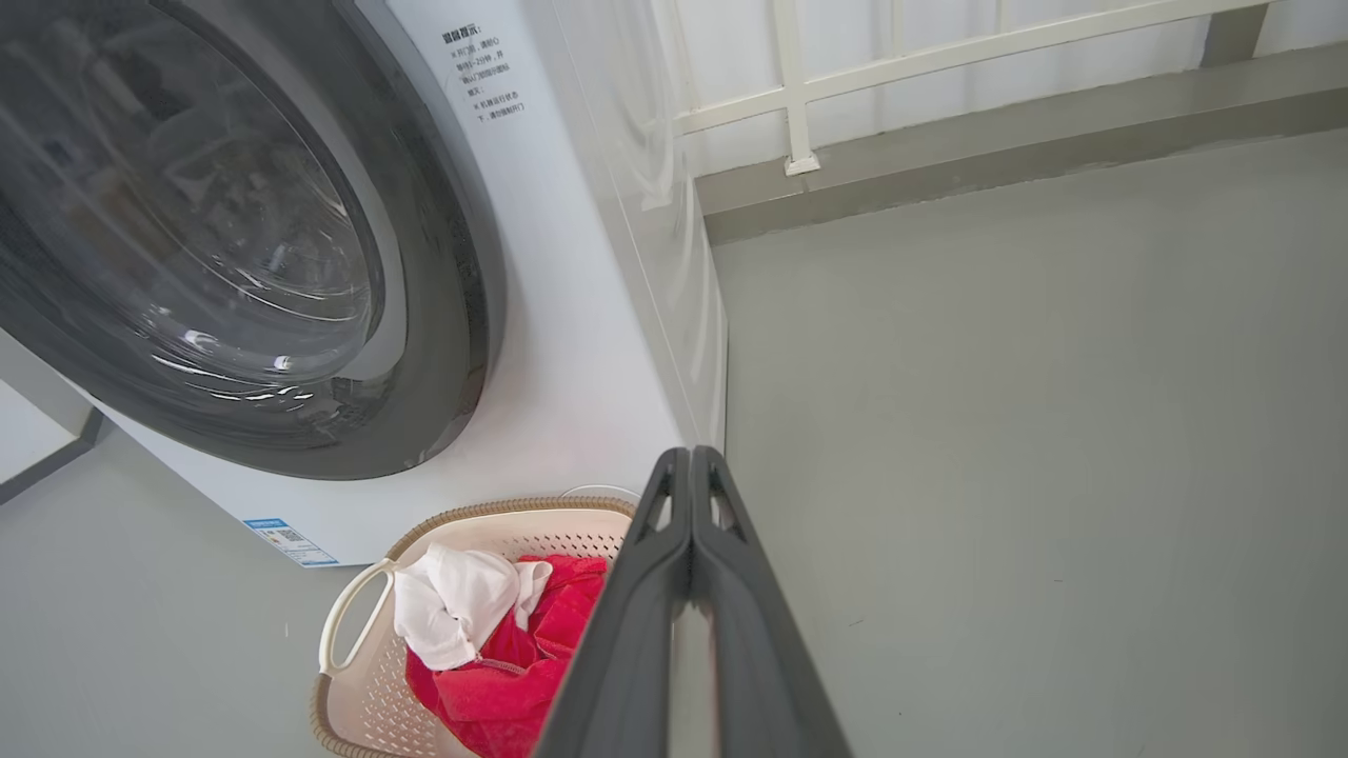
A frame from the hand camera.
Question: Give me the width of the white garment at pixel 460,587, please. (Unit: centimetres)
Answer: 12.1

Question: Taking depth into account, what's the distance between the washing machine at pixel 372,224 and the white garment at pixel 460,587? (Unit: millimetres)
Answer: 321

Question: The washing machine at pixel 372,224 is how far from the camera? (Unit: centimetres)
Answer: 33.5

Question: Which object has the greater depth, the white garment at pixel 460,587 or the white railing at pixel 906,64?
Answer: white railing

